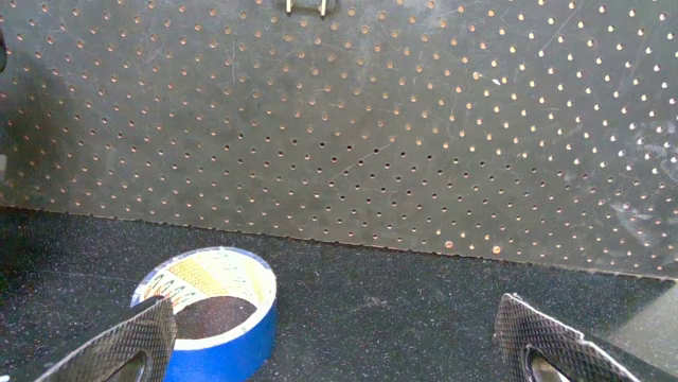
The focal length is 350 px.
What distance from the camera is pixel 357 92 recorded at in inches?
12.52

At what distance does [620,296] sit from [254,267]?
0.361 m

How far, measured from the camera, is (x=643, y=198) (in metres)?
0.351

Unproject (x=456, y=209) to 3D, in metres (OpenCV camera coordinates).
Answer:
(0.123, 0.016, 0.359)

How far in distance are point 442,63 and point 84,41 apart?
31.7cm

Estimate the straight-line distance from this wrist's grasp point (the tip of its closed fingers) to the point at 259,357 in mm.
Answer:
162

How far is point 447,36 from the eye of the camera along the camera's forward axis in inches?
11.80

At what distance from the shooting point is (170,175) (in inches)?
13.74

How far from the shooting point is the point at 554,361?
0.242 ft

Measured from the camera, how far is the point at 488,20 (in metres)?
0.295

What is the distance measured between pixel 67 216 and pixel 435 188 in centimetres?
38.2

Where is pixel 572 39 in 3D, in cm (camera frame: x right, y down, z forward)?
(20.5, -13.4, 29.9)

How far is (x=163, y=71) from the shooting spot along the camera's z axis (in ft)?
1.026

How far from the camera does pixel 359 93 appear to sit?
0.318 m

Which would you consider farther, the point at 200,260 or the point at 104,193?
the point at 104,193

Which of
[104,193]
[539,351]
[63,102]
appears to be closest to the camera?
[539,351]

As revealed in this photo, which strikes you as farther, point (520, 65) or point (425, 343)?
point (520, 65)

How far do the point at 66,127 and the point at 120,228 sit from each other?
4.28 inches

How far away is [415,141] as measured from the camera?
33.3 cm

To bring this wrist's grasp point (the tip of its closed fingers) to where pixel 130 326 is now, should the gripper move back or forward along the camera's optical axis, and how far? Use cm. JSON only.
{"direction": "back", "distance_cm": 2.2}

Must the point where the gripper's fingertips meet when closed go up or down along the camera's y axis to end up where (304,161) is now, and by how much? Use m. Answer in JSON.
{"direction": "up", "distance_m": 0.063}

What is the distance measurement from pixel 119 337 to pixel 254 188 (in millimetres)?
285

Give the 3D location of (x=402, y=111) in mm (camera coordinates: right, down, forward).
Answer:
(60, -77, 323)

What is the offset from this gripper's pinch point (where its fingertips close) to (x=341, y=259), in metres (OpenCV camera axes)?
(0.004, 0.035, 0.250)

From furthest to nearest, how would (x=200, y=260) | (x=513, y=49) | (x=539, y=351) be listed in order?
1. (x=513, y=49)
2. (x=200, y=260)
3. (x=539, y=351)

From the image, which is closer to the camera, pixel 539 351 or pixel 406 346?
pixel 539 351

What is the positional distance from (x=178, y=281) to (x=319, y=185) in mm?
156
